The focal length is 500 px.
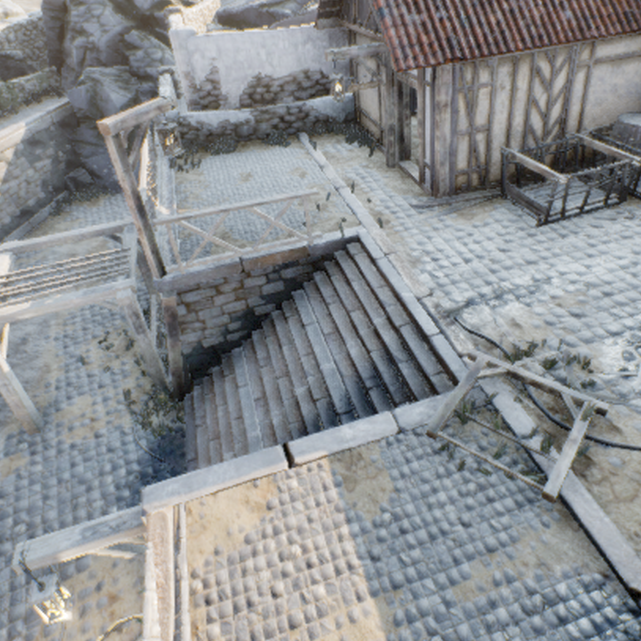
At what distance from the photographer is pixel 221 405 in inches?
413

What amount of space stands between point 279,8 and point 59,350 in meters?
16.4

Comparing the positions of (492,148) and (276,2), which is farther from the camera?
(276,2)

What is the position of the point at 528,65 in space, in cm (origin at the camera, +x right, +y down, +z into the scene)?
(415, -511, 933)

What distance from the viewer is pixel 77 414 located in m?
11.8

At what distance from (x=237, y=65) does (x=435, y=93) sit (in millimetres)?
7200

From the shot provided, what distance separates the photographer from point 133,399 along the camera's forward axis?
39.1 ft

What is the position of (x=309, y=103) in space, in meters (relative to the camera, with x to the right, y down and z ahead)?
(-0.33, -6.56, 14.41)

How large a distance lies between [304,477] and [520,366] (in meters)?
3.25

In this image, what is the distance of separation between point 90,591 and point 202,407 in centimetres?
352

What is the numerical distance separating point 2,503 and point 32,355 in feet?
14.3

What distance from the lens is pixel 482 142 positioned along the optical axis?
10141 mm

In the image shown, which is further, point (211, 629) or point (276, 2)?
point (276, 2)

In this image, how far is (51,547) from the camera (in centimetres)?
616

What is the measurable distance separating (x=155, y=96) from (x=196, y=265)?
46.1 feet

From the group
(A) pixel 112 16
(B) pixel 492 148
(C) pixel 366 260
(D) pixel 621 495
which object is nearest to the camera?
(D) pixel 621 495

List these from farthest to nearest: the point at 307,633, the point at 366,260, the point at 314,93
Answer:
the point at 314,93 > the point at 366,260 > the point at 307,633

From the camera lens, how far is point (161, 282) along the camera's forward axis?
9.57 m

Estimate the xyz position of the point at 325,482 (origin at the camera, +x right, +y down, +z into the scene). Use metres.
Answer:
(0.07, 1.79, 6.02)

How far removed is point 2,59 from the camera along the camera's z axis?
20989 mm

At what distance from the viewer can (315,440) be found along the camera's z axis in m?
6.45

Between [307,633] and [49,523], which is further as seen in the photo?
[49,523]

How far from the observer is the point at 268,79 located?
14.3 meters
